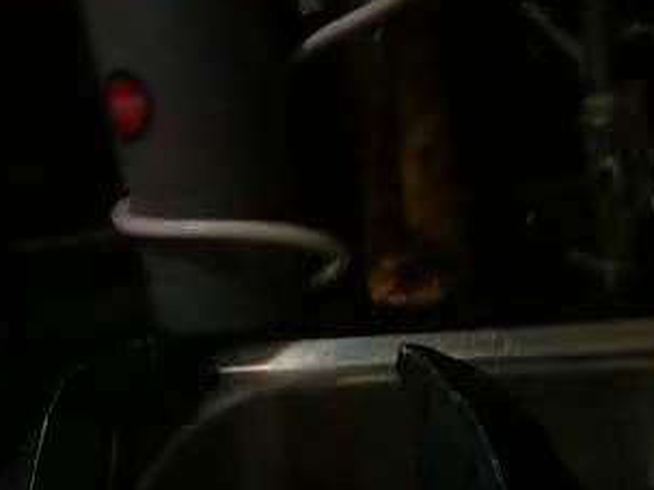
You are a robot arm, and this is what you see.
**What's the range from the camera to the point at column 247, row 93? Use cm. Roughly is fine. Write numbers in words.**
Fifty-two centimetres

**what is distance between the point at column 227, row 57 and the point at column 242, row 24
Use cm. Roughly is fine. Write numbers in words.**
Two centimetres

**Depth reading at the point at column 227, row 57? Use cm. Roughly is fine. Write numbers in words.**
Fifty-one centimetres

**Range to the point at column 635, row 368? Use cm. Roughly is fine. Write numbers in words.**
Forty-eight centimetres

